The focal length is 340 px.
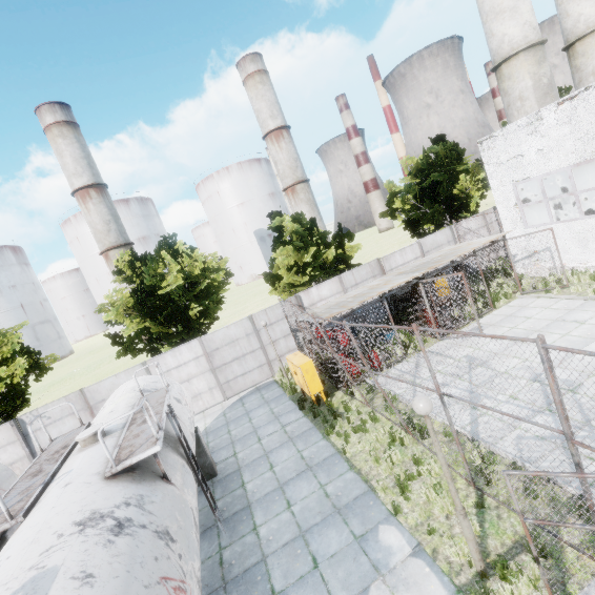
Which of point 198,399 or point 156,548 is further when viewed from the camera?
point 198,399

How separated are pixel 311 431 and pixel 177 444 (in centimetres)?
556

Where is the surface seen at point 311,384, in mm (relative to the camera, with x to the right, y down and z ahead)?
(536, 3371, 13255)

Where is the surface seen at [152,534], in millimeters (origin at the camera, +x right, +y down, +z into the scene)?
(-2107, 3436, 4921)

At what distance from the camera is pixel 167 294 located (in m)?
19.8

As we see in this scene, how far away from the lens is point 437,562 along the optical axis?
649cm

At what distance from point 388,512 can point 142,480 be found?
216 inches

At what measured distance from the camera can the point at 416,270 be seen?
16.0 meters

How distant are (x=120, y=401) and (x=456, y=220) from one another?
2331cm

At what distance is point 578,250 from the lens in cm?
1616

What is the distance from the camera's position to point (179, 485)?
21.7 ft

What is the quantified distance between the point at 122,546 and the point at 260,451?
820cm

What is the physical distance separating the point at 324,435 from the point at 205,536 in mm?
4575

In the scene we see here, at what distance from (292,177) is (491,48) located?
4639 centimetres

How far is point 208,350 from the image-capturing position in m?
17.7

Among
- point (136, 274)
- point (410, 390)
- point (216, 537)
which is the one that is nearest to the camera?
point (216, 537)

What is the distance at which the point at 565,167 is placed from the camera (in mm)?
15236

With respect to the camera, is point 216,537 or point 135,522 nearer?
point 135,522

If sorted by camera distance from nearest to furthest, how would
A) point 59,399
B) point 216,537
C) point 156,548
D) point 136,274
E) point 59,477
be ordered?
point 156,548 < point 59,477 < point 216,537 < point 59,399 < point 136,274

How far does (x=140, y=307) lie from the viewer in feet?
64.4

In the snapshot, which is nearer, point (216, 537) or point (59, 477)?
point (59, 477)

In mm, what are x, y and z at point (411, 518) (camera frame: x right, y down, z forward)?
(2489, 4838, 7550)

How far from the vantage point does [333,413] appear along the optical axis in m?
12.3
